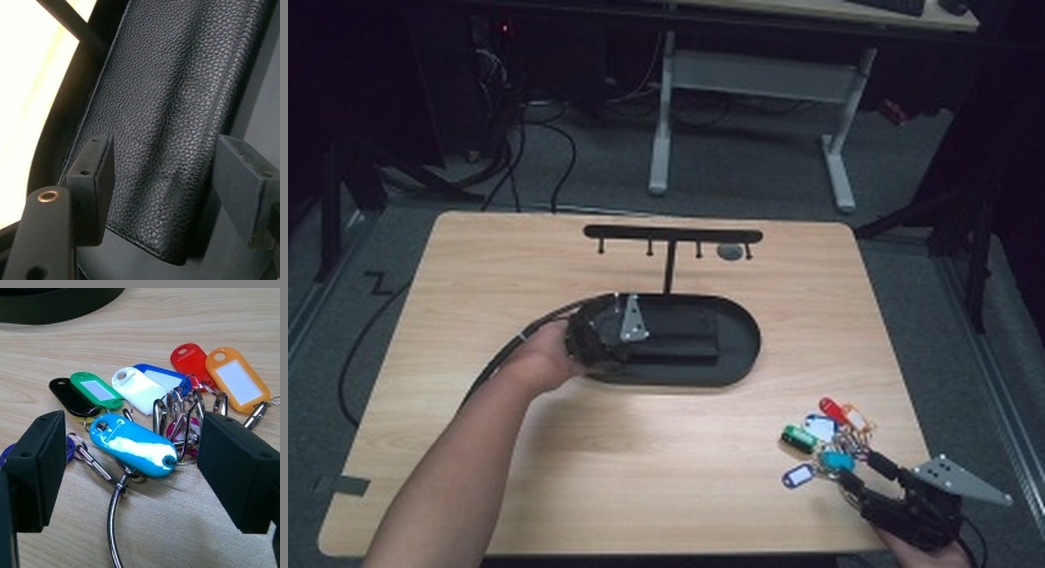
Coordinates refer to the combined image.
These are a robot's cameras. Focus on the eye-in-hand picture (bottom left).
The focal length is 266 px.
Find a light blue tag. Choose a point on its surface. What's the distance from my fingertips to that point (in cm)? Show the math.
Where the fingertips would meet: at (132, 437), depth: about 11.2 cm
Light blue tag: at (134, 445), depth: about 13.2 cm
Forward = object depth - fingertip depth = 13.2 - 11.2 = 2.0 cm
Right of the fingertips: about 0.3 cm
Down from the fingertips: about 0.5 cm
Distance = sqrt(forward^2 + right^2 + down^2) = sqrt(2.0^2 + 0.3^2 + 0.5^2) = 2.1 cm
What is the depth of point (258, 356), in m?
0.182
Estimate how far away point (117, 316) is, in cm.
25.1
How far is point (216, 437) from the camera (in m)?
0.089
